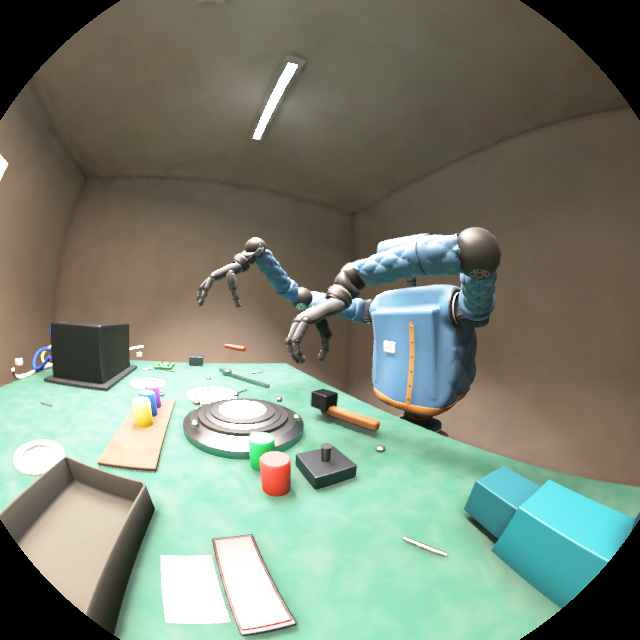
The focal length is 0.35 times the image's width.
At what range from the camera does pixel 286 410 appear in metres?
0.564

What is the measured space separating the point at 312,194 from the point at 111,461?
311.8 centimetres

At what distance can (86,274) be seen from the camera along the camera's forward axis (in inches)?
60.77

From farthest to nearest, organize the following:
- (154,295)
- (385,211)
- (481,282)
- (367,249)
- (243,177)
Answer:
1. (367,249)
2. (385,211)
3. (243,177)
4. (154,295)
5. (481,282)

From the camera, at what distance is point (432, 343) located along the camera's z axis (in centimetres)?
64.6

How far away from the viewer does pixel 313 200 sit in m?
2.838

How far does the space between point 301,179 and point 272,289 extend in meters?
1.381

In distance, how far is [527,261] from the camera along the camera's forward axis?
1.150m

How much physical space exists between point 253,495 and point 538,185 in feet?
7.598

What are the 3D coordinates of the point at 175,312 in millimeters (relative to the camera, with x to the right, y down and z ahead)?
(-1559, -81, 2110)

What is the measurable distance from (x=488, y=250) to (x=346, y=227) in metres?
3.118

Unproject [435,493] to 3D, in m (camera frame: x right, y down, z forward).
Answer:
(0.183, 0.274, 0.252)

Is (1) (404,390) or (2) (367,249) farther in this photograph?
(2) (367,249)

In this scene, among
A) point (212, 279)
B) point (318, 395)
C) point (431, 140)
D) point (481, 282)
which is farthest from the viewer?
point (431, 140)

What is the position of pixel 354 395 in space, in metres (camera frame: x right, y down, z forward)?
(0.478, 1.045, 3.004)

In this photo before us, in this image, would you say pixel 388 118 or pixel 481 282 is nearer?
pixel 481 282

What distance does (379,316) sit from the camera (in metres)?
0.849

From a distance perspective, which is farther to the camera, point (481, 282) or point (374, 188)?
point (374, 188)

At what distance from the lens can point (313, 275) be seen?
9.480 feet

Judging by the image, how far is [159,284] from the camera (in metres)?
2.014

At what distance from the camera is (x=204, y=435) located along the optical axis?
37.3 cm

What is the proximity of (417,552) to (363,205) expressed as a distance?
3.365 metres

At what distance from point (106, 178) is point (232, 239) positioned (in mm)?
2042
